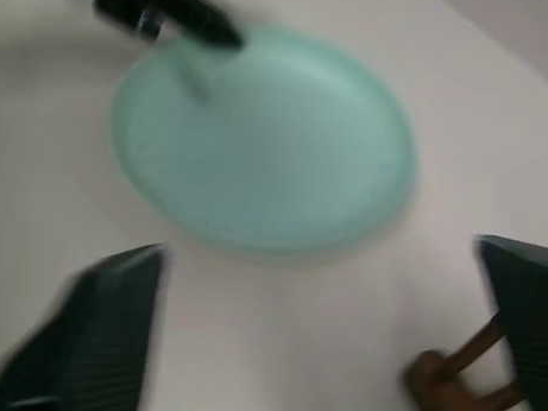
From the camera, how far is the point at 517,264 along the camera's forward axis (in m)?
0.087

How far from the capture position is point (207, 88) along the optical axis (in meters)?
0.358

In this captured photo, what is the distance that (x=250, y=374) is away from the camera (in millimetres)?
220

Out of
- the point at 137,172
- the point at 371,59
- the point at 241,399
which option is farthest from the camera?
the point at 371,59

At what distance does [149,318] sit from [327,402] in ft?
0.508

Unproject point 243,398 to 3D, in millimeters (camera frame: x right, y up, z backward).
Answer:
(-14, -89, -212)

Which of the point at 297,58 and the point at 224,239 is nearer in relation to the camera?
the point at 224,239

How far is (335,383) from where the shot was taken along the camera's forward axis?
0.224 meters

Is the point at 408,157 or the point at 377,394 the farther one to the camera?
the point at 408,157

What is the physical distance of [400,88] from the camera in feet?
1.369

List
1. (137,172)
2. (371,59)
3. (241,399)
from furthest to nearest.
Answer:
(371,59), (137,172), (241,399)

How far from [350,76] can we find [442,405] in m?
0.272

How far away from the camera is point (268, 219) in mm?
288

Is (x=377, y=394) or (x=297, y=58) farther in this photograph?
(x=297, y=58)

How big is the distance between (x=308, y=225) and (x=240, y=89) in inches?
5.26

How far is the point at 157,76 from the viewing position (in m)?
0.351

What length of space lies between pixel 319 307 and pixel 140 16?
222mm

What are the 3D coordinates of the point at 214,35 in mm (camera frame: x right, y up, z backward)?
(-43, 123, -345)

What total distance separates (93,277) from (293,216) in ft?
0.731

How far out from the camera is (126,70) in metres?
0.370

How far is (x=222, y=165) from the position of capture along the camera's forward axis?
1.028ft

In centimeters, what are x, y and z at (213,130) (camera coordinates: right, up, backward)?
(-4.2, 5.3, -33.2)

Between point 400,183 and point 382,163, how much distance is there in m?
0.022
